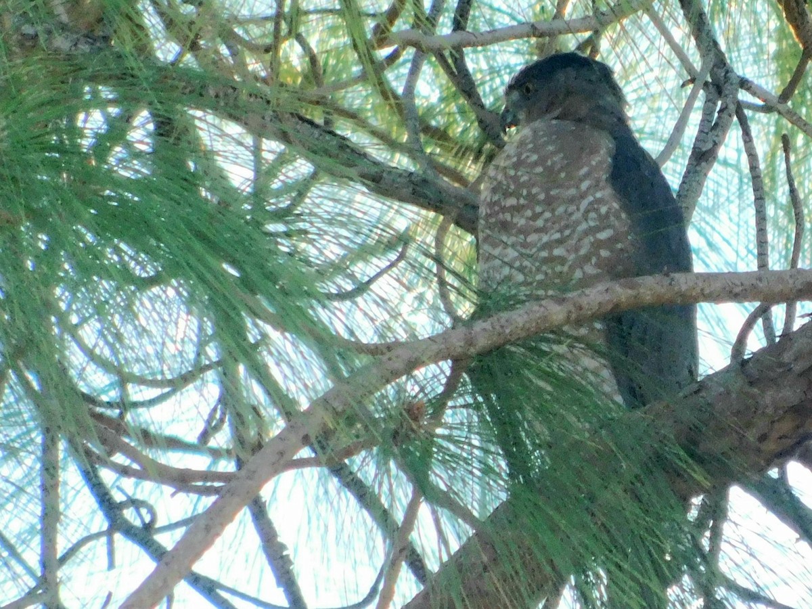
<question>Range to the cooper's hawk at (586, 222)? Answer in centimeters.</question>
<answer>130 centimetres</answer>
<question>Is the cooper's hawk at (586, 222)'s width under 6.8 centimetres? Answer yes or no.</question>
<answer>No</answer>
